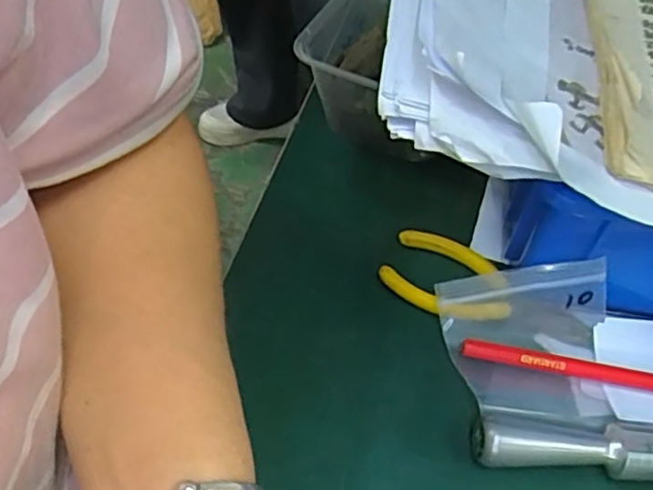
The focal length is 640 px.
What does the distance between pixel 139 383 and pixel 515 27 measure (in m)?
0.242

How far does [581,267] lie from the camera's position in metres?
0.305

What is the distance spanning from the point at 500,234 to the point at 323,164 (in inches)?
4.75

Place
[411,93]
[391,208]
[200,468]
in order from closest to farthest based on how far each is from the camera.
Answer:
[200,468] → [411,93] → [391,208]

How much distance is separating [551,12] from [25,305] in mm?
283

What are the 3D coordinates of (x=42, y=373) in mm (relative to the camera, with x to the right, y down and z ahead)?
(-94, 43, 210)

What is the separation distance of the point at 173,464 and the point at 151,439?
0.013 meters

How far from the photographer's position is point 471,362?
1.024 feet

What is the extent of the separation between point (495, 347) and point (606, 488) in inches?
3.08

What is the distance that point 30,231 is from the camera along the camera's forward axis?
191 millimetres

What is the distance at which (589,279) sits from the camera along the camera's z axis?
0.308m

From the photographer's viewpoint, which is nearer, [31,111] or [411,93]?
[31,111]

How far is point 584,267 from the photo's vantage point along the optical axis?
0.305m

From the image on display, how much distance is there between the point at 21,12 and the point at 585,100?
0.230 m

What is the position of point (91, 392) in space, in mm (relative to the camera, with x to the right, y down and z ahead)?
(-82, 52, 220)

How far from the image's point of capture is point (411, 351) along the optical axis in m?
0.319

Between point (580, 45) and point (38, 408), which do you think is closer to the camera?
point (38, 408)

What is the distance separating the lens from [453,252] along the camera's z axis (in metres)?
0.355

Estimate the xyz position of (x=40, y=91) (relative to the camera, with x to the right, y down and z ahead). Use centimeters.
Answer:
(-8.9, -4.7, 20.3)

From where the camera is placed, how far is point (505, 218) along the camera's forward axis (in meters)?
0.380

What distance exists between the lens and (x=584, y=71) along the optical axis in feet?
1.009

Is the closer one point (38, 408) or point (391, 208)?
point (38, 408)

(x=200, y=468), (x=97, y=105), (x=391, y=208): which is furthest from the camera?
(x=391, y=208)
